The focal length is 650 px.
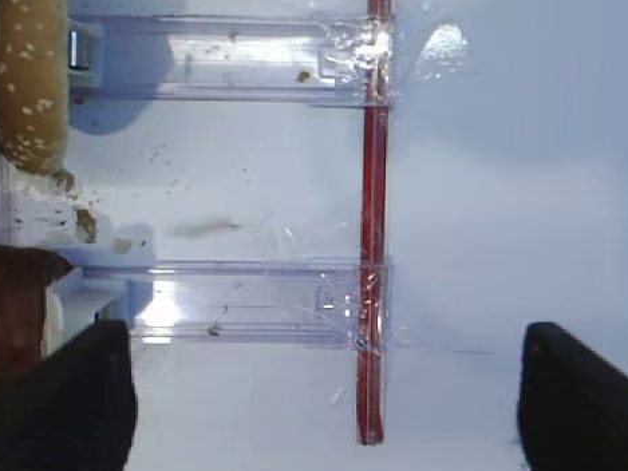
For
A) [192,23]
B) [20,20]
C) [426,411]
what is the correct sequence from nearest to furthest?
[20,20] → [192,23] → [426,411]

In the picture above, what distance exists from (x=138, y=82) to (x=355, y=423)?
0.180m

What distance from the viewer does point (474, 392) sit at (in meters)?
0.301

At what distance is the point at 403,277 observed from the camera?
293 mm

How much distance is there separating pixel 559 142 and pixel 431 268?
0.078 meters

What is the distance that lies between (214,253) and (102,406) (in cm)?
18.7

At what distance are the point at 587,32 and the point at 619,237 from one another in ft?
0.297

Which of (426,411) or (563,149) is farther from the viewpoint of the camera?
(426,411)

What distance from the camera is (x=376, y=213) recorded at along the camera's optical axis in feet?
0.948

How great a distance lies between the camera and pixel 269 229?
0.955 ft

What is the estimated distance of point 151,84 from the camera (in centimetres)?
28.1

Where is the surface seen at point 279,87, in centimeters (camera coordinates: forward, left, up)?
(28.1, 1.5, 6.4)

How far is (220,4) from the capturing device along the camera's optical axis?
0.903 feet

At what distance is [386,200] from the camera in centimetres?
28.8

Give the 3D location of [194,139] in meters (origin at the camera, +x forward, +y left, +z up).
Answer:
(0.285, 0.052, 0.042)

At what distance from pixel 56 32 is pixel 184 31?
0.281ft

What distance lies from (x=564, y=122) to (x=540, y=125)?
0.010m

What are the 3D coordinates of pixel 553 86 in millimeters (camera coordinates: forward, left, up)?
(278, -104, 65)

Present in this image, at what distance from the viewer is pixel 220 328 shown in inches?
11.75

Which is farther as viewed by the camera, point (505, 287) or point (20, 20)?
point (505, 287)

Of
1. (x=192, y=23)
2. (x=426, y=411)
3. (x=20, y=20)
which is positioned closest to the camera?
(x=20, y=20)

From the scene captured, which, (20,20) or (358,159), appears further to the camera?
(358,159)

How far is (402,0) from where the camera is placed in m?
0.274
